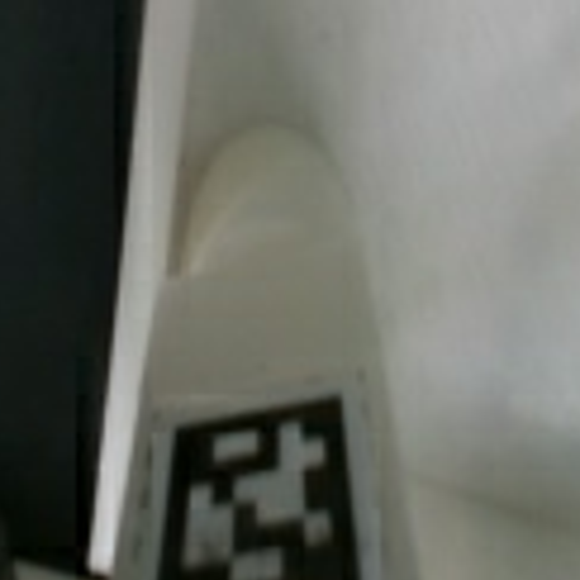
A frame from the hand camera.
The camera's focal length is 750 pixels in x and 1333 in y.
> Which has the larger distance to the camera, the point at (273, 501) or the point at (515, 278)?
That's the point at (515, 278).
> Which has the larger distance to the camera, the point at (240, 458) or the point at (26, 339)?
That's the point at (26, 339).
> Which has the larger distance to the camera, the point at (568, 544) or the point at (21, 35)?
That's the point at (568, 544).
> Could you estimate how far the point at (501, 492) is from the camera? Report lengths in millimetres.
I'd estimate 157 mm.
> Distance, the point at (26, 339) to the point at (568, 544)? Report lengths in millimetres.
That's roughly 112 mm.
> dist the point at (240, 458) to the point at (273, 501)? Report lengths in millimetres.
Straight line: 6 mm.
